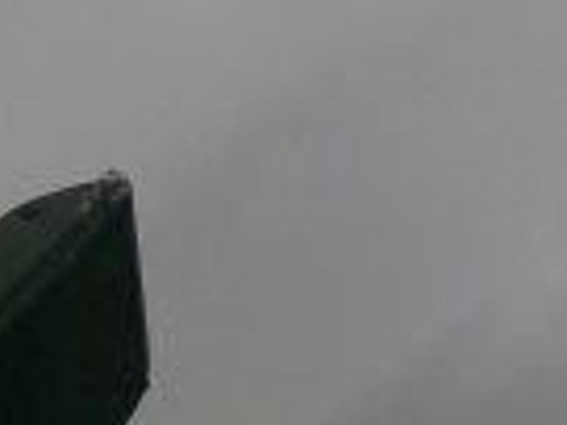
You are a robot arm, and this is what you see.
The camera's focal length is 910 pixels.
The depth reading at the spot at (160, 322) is 6.1 inches.
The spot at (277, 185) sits 6.4 inches from the camera.
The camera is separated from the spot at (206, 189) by 6.5 inches.
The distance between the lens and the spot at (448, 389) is 5.3 inches.
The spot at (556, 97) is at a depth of 6.1 inches.
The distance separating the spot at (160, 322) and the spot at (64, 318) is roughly 2.8 inches.
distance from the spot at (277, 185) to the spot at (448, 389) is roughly 1.9 inches
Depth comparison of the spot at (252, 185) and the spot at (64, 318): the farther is the spot at (252, 185).
